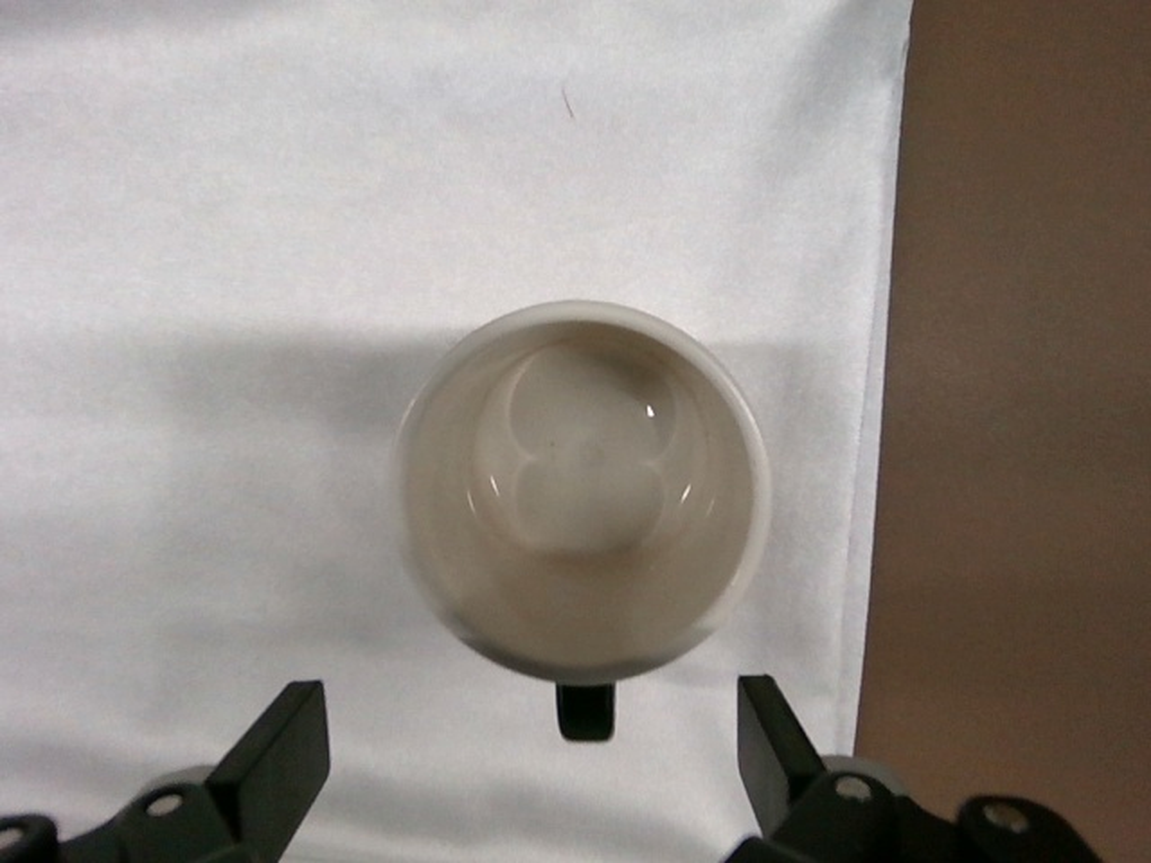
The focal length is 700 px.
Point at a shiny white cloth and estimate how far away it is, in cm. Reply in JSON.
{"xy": [265, 202], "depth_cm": 25.5}
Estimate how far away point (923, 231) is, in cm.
24.6
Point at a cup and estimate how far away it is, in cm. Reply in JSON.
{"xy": [585, 484], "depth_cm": 25.3}
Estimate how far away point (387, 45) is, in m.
0.25
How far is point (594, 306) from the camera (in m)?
0.24
